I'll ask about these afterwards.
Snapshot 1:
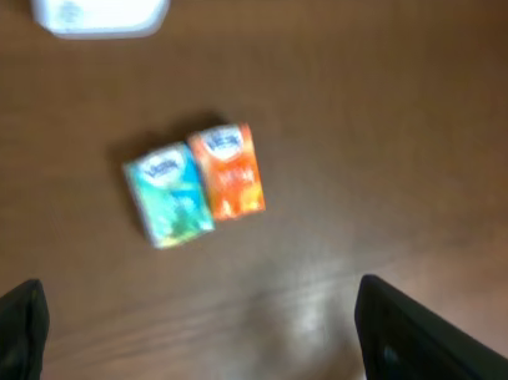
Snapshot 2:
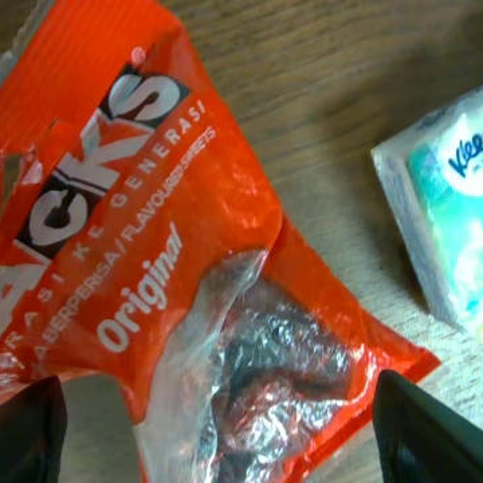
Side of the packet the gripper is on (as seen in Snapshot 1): right
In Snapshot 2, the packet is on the right.
